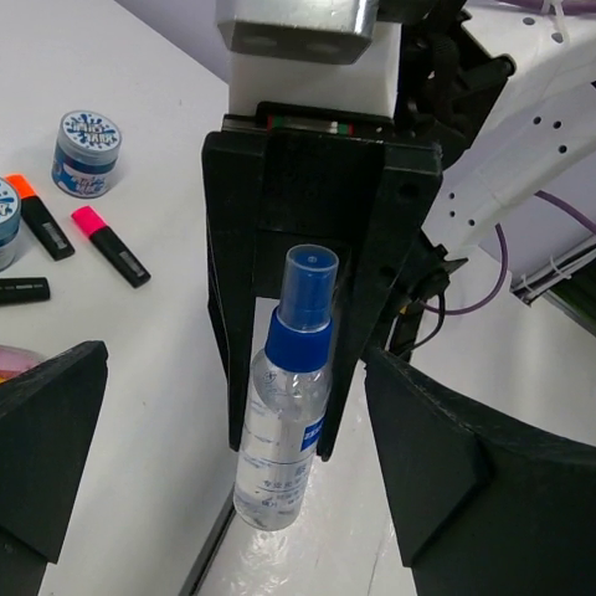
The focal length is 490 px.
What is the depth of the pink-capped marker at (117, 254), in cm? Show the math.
True span ≈ 10.6 cm
Opposite edges: (78, 210), (143, 283)
Span in pixels = √((143 - 78)² + (283 - 210)²) = 98 px
Depth = focal length · true span / span in pixels = 490 · 10.6 / 98 = 53.0 cm
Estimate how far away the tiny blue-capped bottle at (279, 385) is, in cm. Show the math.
True span ≈ 2.9 cm
Opposite edges: (250, 382), (327, 392)
Span in pixels = √((327 - 250)² + (392 - 382)²) = 78 px
Depth = focal length · true span / span in pixels = 490 · 2.9 / 78 = 18.2 cm
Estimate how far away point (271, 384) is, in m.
0.175
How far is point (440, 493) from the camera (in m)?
0.090
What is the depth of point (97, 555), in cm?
36.8
